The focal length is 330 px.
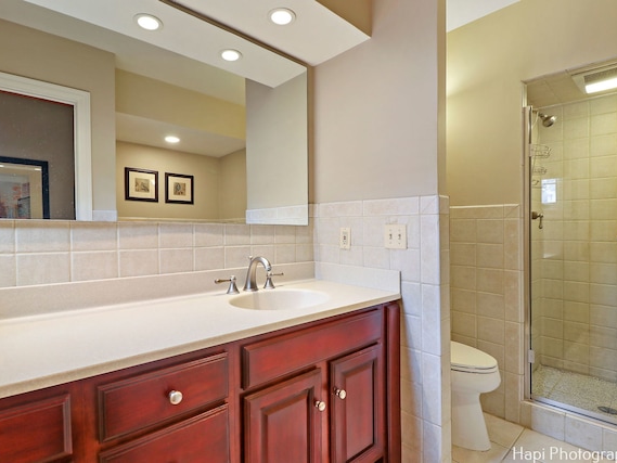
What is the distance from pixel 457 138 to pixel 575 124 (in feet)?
2.64

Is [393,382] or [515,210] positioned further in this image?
[515,210]

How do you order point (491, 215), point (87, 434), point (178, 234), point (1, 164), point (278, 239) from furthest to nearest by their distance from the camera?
point (491, 215)
point (278, 239)
point (178, 234)
point (1, 164)
point (87, 434)

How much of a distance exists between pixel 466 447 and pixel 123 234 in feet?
6.39

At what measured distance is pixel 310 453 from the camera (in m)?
1.14

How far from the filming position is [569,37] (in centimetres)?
184

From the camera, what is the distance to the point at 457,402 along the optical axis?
1.79m

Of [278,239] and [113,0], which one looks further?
[278,239]

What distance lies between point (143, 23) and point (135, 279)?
3.35ft

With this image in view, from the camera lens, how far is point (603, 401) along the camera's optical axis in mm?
1974

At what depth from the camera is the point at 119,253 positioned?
4.05 ft

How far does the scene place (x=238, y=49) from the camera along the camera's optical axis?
5.11ft

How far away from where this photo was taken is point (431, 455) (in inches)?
56.0

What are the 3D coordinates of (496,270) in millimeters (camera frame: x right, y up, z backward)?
(1135, -238, -2074)

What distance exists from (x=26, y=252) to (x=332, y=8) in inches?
58.6

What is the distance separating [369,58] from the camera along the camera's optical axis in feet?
5.28

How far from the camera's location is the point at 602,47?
1754 mm

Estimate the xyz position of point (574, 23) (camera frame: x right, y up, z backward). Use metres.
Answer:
(1.40, 1.10, -1.83)

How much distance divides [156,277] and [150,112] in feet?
2.26

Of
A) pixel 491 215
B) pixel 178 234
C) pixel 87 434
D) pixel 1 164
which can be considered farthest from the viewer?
pixel 491 215

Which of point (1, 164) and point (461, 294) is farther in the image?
point (461, 294)

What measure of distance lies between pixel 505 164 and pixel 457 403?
1.38 m

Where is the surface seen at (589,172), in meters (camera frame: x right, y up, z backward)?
(1.84, 0.39, -2.27)
